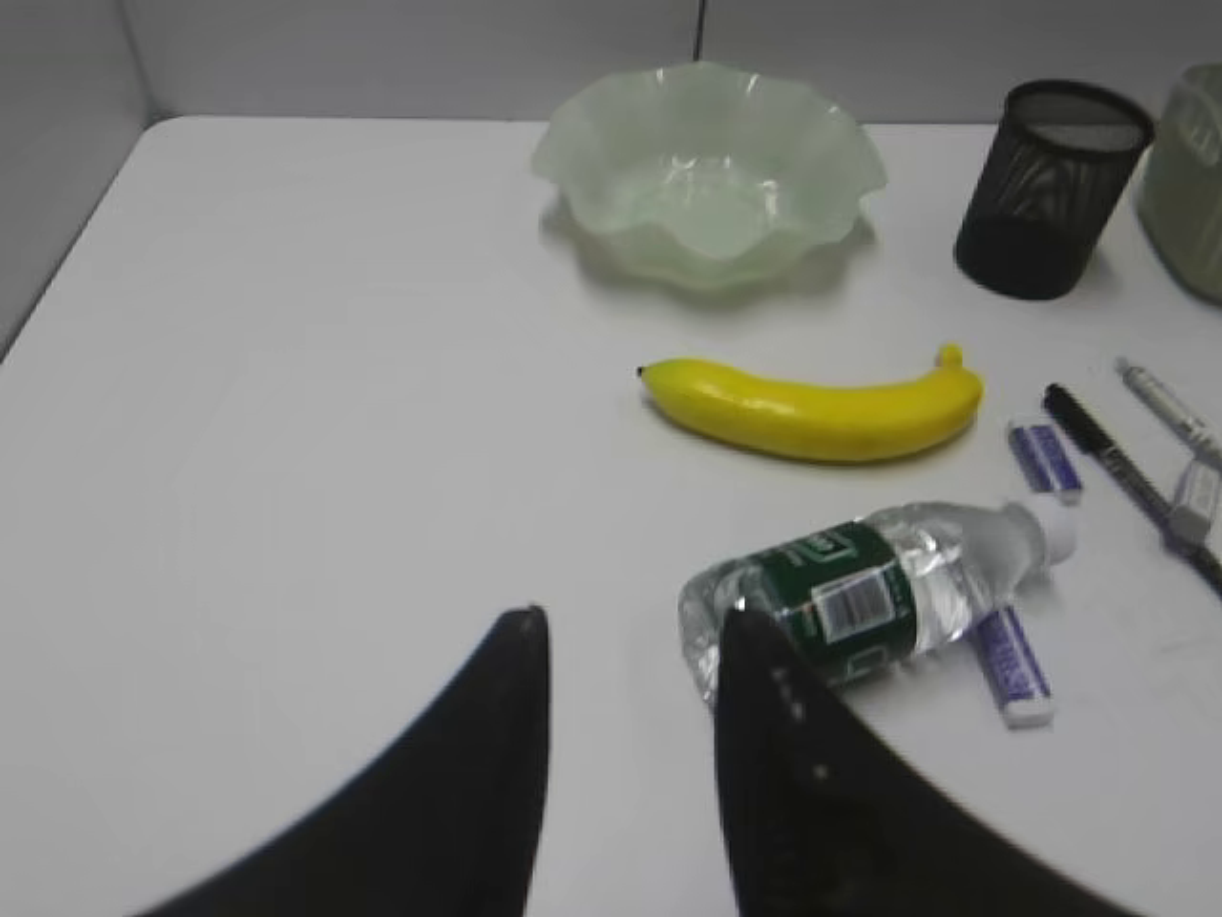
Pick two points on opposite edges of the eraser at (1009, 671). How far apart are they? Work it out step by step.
True span: about 2.1 cm
Endpoints: (989, 680), (1036, 660)
Apparent span = sqrt((1036 - 989)^2 + (680 - 660)^2) = 51 px
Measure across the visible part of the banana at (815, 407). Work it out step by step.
True span: about 16.0 cm
Endpoints: (669, 416), (980, 399)
Apparent span = sqrt((980 - 669)^2 + (416 - 399)^2) = 311 px
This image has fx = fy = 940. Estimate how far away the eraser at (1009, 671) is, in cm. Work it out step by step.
Distance = focal length * true span / apparent span = 940 * 2.1 / 51 = 38.7 cm
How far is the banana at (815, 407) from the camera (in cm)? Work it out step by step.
Distance = focal length * true span / apparent span = 940 * 16.0 / 311 = 48.4 cm
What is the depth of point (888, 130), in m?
0.713
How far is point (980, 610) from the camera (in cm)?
38.9
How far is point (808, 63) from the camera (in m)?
0.685
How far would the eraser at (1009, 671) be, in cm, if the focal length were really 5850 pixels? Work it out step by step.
Distance = focal length * true span / apparent span = 5850 * 2.1 / 51 = 240.9 cm
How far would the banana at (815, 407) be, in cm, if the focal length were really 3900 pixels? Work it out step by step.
Distance = focal length * true span / apparent span = 3900 * 16.0 / 311 = 200.6 cm
